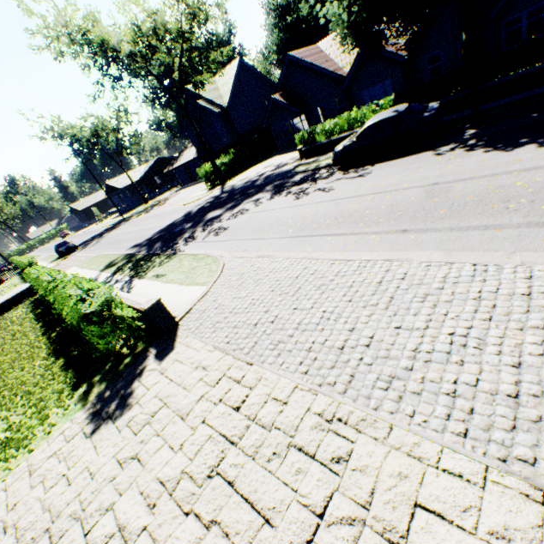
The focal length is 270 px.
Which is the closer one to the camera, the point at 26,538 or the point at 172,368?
the point at 26,538

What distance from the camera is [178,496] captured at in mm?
3633

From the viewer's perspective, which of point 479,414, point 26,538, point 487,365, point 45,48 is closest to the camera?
point 479,414

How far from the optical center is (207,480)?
365 centimetres

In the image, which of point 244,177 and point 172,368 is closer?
point 172,368

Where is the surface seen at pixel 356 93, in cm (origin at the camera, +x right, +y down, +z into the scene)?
(726, -1540, 2357)

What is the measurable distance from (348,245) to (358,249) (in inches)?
14.9

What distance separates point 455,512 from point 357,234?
235 inches

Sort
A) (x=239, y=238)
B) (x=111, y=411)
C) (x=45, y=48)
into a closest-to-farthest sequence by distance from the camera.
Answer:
(x=111, y=411) → (x=239, y=238) → (x=45, y=48)

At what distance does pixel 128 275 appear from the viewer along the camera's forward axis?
44.8 feet

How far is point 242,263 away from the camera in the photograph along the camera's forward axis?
9061 millimetres

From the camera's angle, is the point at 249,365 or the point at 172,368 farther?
the point at 172,368

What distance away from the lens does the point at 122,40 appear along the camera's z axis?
22.3 meters

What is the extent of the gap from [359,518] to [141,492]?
3.05m

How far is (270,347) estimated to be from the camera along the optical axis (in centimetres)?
521

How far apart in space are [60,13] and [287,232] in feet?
84.2

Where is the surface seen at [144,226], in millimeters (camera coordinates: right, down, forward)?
(-12725, -4592, 27368)

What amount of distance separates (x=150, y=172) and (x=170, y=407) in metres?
63.6

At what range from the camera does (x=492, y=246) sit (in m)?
4.97

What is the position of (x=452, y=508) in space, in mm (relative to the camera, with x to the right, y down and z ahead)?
(1637, 2143, 2499)

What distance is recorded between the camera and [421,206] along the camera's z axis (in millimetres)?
7304

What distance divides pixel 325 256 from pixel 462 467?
5.05 meters

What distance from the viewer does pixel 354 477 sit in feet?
9.83
